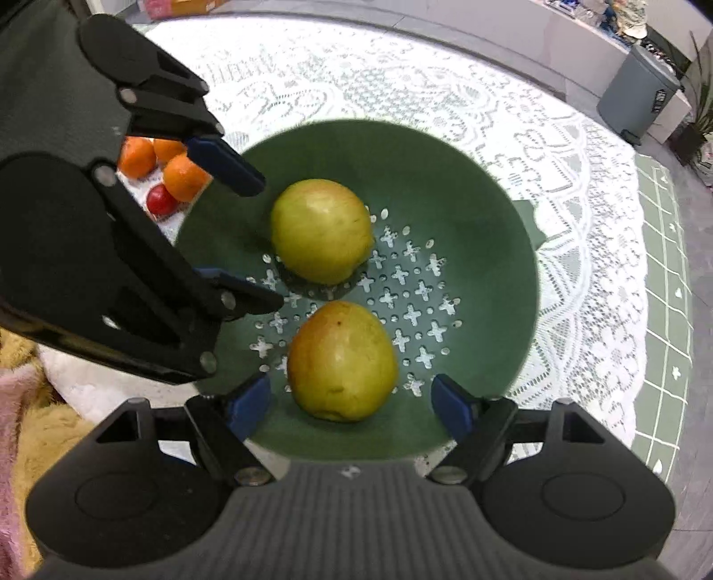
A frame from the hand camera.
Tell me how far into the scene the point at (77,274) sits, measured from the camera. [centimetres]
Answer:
I'd say 6.1 centimetres.
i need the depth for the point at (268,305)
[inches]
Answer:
About 5.9 inches.
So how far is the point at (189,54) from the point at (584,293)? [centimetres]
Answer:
They're about 60.7 centimetres apart.
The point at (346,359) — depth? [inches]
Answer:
I'd say 6.6 inches.
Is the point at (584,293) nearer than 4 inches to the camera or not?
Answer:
No.
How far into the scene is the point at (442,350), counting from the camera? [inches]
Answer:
The camera is 8.9 inches from the point at (442,350).
